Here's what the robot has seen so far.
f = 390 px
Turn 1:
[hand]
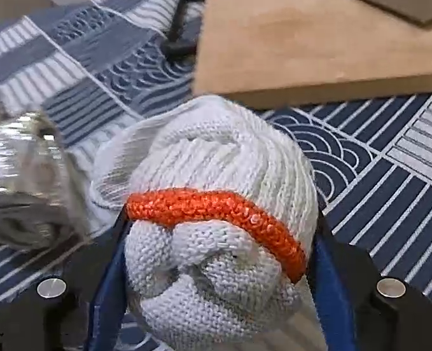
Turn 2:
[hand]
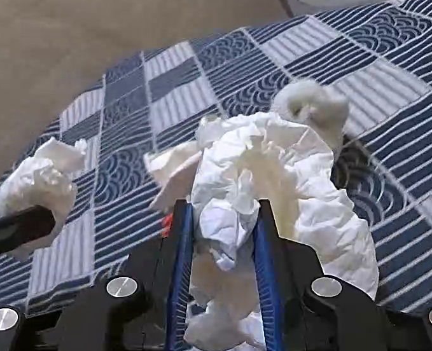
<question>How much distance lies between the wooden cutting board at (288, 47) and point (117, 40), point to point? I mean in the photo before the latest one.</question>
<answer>6.8 inches</answer>
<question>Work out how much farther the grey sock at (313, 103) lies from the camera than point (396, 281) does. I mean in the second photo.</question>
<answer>1.2 inches</answer>
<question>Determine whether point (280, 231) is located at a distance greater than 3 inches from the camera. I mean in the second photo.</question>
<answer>yes</answer>
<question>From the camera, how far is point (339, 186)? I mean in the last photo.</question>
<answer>9.7 inches</answer>
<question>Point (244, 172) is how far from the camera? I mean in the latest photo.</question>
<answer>5.1 inches</answer>
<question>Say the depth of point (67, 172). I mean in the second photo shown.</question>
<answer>8.0 inches</answer>
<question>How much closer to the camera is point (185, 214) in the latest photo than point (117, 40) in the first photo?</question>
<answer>9.3 inches</answer>
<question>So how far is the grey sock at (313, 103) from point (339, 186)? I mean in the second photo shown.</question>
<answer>2.5 inches</answer>
